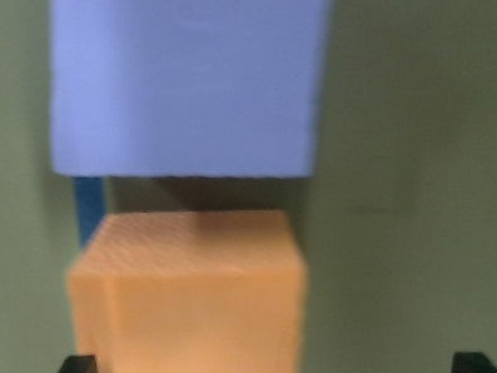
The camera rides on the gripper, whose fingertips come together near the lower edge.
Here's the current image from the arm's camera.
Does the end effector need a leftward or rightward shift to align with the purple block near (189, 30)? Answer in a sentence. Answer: In the photo, the purple block near (189, 30) is found to the left of the gripper.
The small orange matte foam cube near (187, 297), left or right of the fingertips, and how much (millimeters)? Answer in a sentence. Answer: The TCP must translate sideways to align with the small orange matte foam cube near (187, 297), by 23 millimeters to the left.
